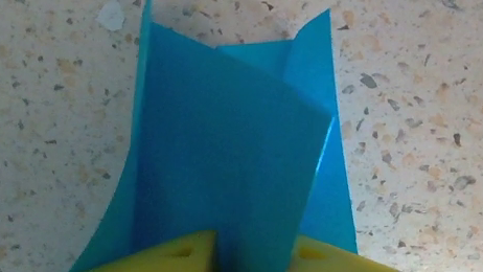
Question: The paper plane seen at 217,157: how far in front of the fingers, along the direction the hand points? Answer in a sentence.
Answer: Along where the gripper points, the separation between its tips and the paper plane seen at 217,157 is 0.3 in.

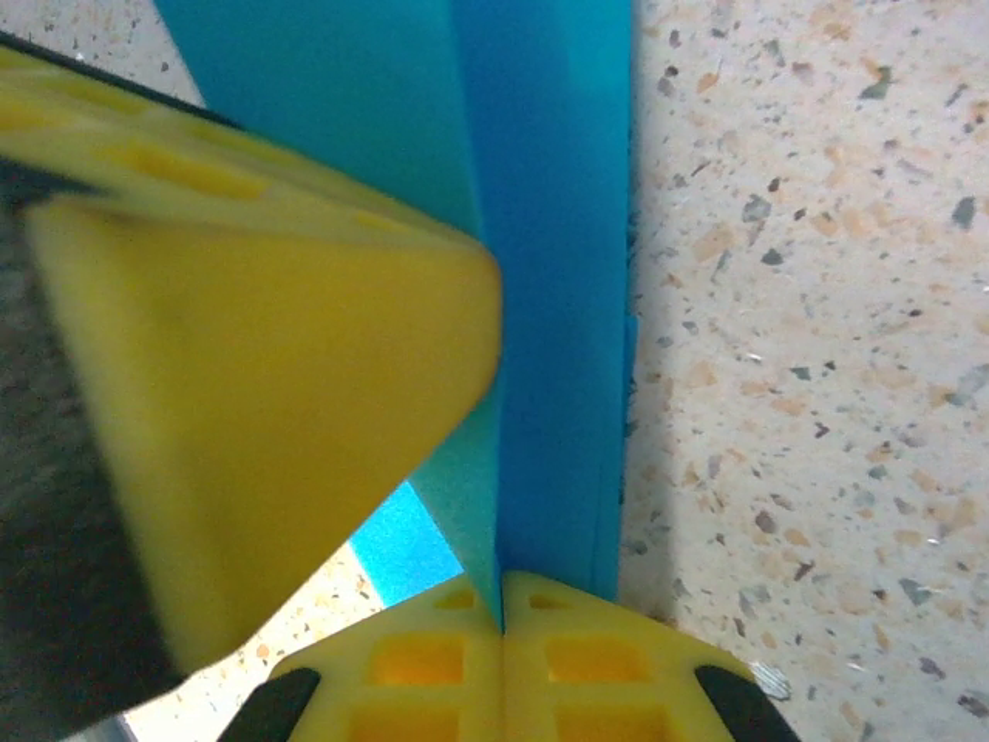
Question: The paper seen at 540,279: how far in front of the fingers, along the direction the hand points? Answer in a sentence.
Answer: Along where the gripper points, the separation between its tips and the paper seen at 540,279 is 0.7 in.

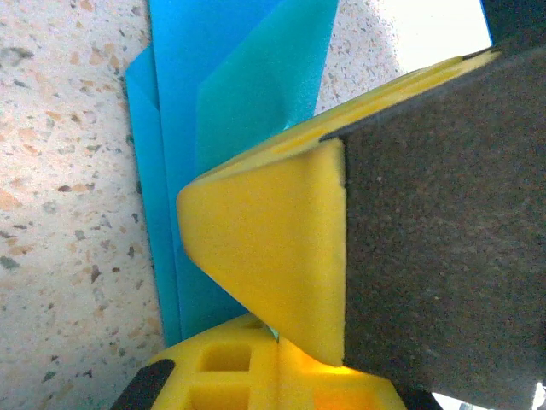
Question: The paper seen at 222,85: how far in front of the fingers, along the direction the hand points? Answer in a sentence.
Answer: Along where the gripper points, the separation between its tips and the paper seen at 222,85 is 1.5 in.

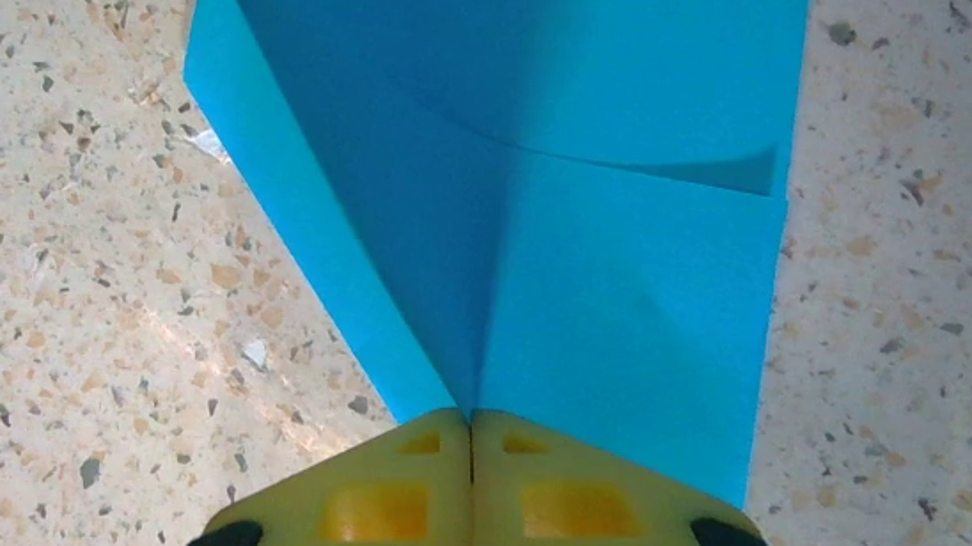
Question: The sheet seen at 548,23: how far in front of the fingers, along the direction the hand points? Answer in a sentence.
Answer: Along where the gripper points, the separation between its tips and the sheet seen at 548,23 is 1.5 in.

